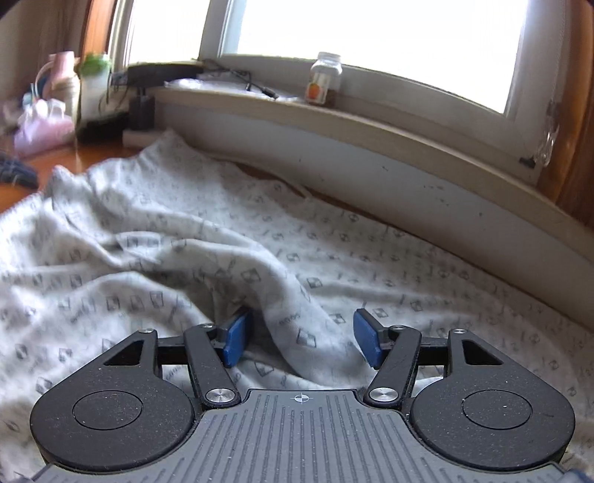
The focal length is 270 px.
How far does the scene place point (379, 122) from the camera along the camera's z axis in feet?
1.12

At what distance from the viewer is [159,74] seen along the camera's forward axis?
0.44 metres

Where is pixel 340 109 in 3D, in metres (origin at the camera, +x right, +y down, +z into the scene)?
(0.069, -0.224, 0.408)

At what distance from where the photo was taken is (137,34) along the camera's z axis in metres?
0.70

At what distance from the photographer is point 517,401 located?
4.4 centimetres

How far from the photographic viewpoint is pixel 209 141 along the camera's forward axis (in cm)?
44.1

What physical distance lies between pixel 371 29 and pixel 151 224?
44.5 centimetres

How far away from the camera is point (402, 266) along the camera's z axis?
0.873 feet

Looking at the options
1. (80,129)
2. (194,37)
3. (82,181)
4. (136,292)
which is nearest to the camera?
(136,292)

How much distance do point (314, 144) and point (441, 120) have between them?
0.19 m

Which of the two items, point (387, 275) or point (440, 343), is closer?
point (440, 343)

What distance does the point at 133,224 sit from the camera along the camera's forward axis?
0.760 ft

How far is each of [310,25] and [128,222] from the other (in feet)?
1.50

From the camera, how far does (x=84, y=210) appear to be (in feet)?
0.79

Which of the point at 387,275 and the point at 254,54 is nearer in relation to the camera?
the point at 387,275

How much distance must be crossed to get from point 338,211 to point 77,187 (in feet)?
1.04

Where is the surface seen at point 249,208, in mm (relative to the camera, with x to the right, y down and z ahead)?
(-51, -45, 300)

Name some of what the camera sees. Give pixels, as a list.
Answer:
- pale grey knit garment [193, 238]
